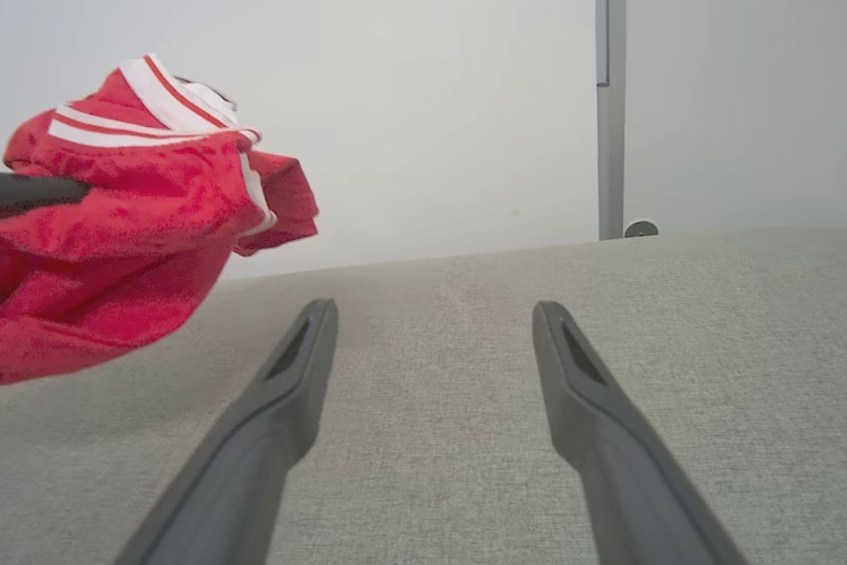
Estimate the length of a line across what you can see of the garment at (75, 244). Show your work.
True size: about 11.8 cm
Edges: (7, 144), (144, 346)
Size in pixels = sqrt((144 - 7)^2 + (346 - 144)^2) = 244 px
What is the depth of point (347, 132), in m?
0.59
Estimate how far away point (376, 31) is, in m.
0.54
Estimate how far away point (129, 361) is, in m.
0.36
